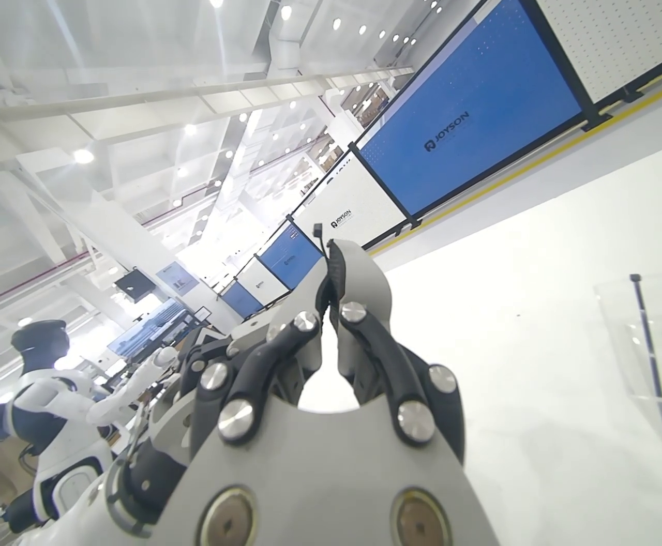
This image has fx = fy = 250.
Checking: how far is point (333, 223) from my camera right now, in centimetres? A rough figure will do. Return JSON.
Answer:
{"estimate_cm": 290}
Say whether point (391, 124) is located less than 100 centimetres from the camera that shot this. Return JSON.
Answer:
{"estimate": false}
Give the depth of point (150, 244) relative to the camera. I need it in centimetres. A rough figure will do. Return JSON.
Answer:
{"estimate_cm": 522}
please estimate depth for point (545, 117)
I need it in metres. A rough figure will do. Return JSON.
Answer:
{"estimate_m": 1.67}
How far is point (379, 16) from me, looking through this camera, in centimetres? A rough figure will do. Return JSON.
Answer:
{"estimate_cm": 778}
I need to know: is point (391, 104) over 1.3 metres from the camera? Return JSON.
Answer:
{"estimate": true}
